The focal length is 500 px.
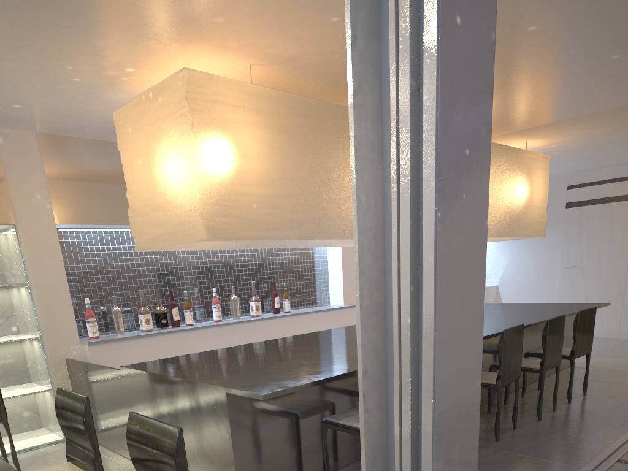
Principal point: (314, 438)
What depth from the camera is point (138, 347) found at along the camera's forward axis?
2316mm

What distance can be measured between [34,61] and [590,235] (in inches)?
152

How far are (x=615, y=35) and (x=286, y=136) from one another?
969 millimetres

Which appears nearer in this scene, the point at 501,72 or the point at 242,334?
the point at 501,72

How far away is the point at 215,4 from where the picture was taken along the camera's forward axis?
1.13 m

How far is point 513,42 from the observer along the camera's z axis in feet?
4.69

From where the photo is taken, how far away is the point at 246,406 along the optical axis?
1.40 m

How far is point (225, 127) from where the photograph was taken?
1.40 m

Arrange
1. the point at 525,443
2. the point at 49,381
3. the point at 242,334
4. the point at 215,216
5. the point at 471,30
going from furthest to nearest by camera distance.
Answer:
1. the point at 242,334
2. the point at 49,381
3. the point at 525,443
4. the point at 215,216
5. the point at 471,30

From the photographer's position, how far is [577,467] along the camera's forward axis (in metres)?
1.62

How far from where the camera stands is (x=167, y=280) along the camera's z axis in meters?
2.57

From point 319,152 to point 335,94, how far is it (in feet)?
0.96

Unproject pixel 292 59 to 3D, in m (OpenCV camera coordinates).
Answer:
(-0.06, -1.08, 1.44)

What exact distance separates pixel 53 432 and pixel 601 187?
4.06 metres

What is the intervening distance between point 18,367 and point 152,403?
78 cm

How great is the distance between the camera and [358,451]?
1.78m

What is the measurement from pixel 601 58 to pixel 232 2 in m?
1.21

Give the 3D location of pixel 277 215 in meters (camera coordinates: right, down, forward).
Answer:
(-0.11, -0.70, 1.58)

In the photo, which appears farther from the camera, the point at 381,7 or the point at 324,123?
the point at 324,123

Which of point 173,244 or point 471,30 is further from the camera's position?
point 173,244

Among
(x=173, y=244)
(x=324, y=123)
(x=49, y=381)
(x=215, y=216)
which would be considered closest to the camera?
(x=215, y=216)

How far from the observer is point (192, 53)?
136cm

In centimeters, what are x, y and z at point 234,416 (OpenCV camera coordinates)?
(-22, -6, 138)
